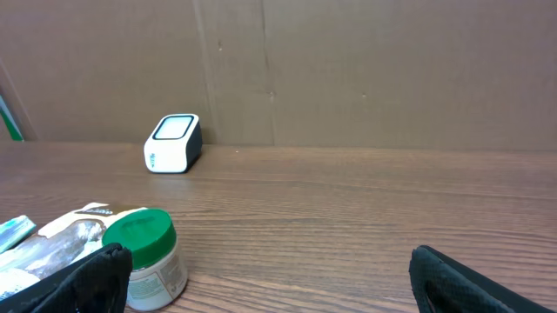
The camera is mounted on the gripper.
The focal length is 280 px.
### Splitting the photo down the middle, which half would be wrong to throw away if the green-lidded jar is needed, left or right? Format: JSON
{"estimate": "left"}

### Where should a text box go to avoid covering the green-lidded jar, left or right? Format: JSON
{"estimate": "right"}

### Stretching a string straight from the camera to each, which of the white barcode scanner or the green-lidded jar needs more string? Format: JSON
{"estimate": "the white barcode scanner"}

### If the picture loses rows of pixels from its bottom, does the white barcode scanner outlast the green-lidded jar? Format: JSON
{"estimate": "yes"}

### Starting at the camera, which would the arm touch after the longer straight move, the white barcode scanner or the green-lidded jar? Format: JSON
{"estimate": "the white barcode scanner"}

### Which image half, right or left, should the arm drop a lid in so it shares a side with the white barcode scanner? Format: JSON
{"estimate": "left"}

